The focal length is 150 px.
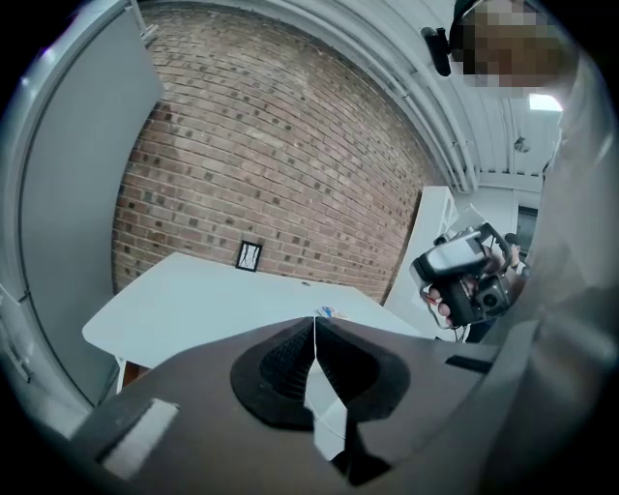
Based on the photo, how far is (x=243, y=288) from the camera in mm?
569

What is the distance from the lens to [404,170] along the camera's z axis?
1203mm

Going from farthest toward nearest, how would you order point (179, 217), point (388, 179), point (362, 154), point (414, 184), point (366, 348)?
point (414, 184)
point (388, 179)
point (362, 154)
point (179, 217)
point (366, 348)

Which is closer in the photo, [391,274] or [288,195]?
[288,195]

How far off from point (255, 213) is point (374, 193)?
0.90 m

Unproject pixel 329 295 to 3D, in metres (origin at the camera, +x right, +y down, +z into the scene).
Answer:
(0.099, 0.293, 0.832)

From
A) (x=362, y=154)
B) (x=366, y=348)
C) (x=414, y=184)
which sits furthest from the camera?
(x=414, y=184)

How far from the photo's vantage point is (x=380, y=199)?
112.2cm

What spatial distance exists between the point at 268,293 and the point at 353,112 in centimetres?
130.5

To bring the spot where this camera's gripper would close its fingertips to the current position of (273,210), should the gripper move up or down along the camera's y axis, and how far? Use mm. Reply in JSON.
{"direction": "up", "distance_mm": 247}

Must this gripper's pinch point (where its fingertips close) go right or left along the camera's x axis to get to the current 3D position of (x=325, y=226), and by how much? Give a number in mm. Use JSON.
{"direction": "right", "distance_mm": 77}

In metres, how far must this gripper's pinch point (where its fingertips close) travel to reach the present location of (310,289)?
0.74

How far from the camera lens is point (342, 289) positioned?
1.01 metres

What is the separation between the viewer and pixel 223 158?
1.965ft

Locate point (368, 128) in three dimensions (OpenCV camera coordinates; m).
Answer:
(0.431, -0.914, 0.916)

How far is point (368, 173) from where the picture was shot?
1.01 metres

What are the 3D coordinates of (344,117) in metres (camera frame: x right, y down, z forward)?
(0.225, -0.895, 0.816)

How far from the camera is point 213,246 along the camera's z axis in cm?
67.5

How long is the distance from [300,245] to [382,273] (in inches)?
36.76

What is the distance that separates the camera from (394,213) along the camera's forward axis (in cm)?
123.7

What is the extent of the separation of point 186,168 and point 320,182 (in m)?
0.74

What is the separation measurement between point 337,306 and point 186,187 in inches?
37.86

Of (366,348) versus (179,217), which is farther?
(179,217)

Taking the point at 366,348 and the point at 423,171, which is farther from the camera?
the point at 423,171

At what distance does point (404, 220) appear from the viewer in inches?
52.87

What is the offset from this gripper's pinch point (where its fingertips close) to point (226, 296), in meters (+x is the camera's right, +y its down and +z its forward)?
(-0.317, 0.130, 0.360)

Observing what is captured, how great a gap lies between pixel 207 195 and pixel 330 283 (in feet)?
3.15
